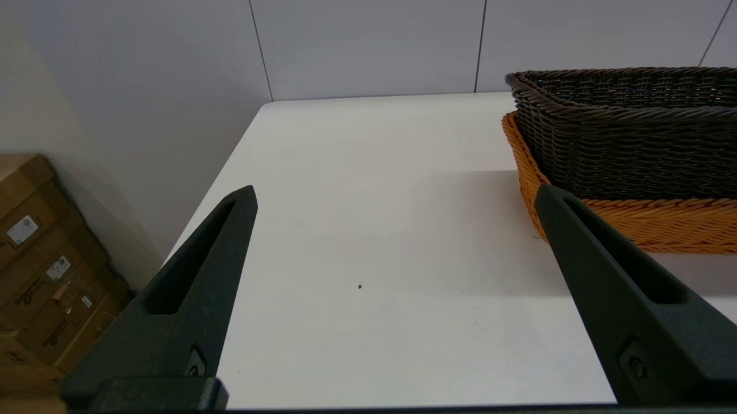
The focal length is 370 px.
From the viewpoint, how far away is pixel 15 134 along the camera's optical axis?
2.758ft

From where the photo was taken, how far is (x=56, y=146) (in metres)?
0.860

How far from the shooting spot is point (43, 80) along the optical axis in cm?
74.6

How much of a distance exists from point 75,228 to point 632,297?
126.2 cm

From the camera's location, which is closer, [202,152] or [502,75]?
[502,75]

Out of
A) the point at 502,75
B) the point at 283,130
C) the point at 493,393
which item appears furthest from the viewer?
the point at 502,75

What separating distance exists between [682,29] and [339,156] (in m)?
0.643

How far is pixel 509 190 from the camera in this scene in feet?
1.568

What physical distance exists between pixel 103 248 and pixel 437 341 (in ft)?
3.825

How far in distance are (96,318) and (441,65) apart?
3.912 ft

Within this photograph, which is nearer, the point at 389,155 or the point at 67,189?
the point at 389,155

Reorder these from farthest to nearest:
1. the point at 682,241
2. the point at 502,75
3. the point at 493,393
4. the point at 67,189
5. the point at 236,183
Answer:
the point at 67,189 > the point at 502,75 > the point at 236,183 > the point at 682,241 > the point at 493,393

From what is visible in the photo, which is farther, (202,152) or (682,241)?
(202,152)

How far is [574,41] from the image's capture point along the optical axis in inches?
25.97

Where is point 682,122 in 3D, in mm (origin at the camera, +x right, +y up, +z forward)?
(245, 72, 292)

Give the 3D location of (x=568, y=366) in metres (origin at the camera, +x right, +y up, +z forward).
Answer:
(0.156, -0.125, 0.297)

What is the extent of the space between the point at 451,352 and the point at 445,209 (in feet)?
0.616

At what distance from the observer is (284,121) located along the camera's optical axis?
0.662 meters

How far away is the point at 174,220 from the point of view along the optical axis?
38.08 inches

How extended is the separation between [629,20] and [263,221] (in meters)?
0.695

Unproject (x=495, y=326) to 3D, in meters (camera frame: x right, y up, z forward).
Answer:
(0.107, -0.102, 0.328)

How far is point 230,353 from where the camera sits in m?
0.319

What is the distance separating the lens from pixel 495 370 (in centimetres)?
29.7
